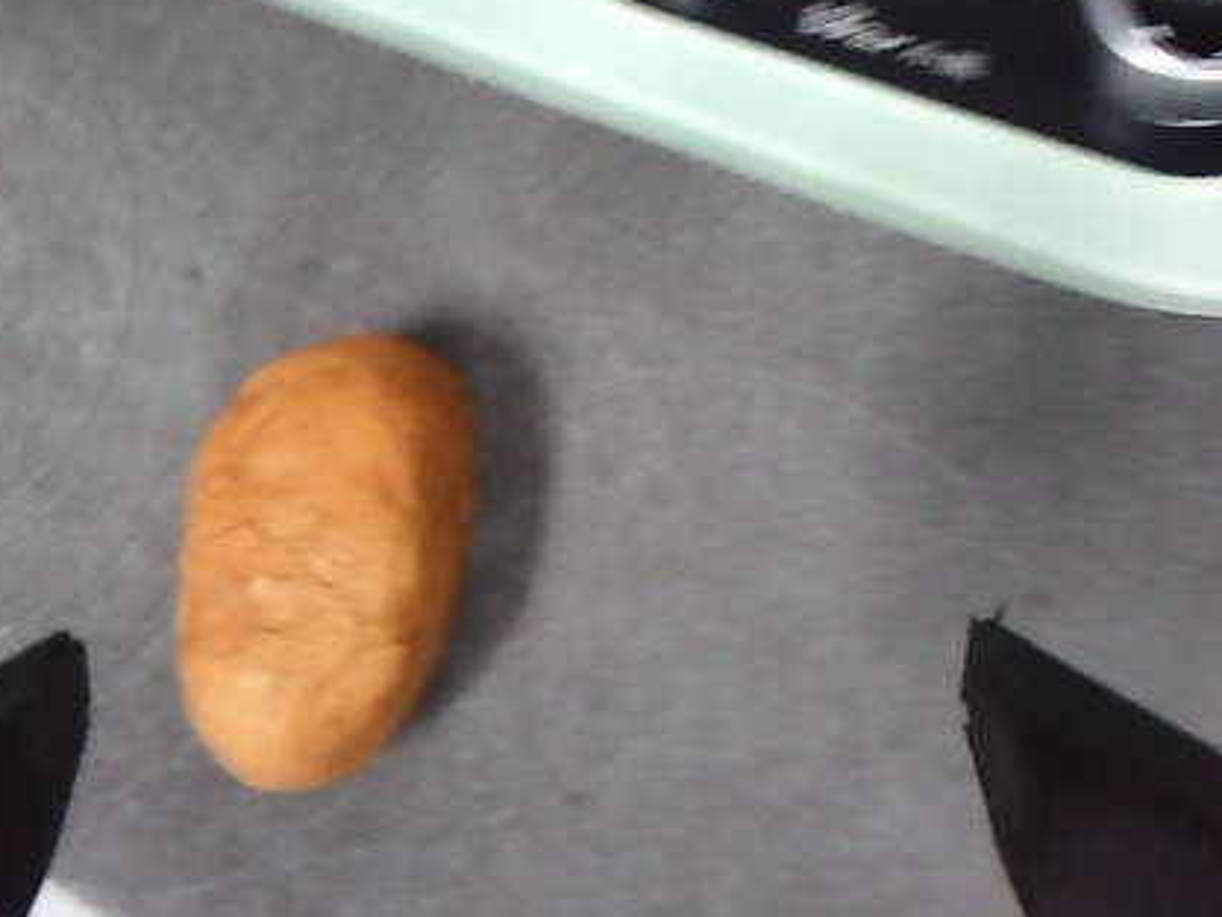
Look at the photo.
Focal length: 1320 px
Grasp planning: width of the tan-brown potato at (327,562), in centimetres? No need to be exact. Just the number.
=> 5
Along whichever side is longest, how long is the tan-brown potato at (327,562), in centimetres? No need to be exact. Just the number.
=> 9
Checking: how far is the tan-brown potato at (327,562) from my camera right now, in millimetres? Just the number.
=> 251
